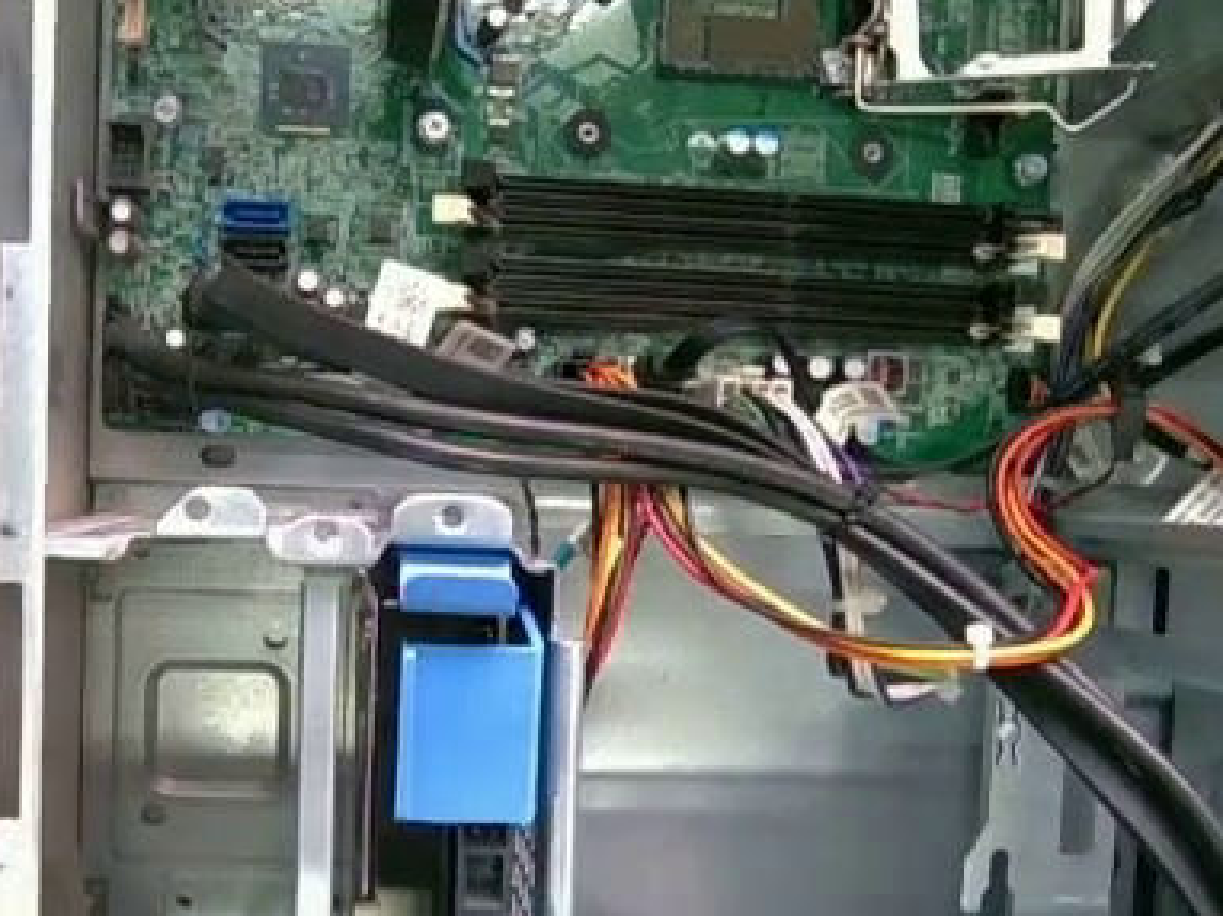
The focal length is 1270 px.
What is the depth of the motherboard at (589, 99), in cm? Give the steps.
True span ~ 23.9 cm
Endpoints: (108, 83), (1042, 115)
Span in pixels = sqrt((1042 - 108)**2 + (115 - 83)**2) = 935 px
Distance = focal length * true span / span in pixels = 1270 * 23.9 / 935 = 32.5 cm
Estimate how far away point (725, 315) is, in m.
0.322
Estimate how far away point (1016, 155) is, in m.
0.331
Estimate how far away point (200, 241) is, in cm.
31.2
